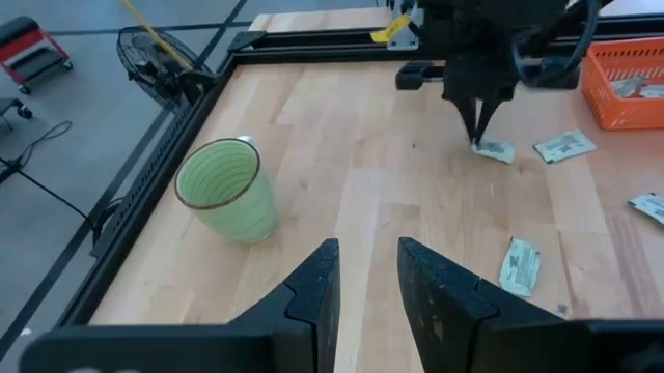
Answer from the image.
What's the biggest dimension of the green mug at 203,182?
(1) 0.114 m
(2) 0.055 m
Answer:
(1)
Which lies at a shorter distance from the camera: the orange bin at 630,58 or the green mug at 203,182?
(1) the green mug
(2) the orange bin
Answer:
(1)
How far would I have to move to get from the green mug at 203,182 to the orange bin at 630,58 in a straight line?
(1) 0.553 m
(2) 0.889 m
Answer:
(1)
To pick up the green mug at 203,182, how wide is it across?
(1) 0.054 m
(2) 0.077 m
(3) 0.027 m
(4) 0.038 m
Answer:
(2)
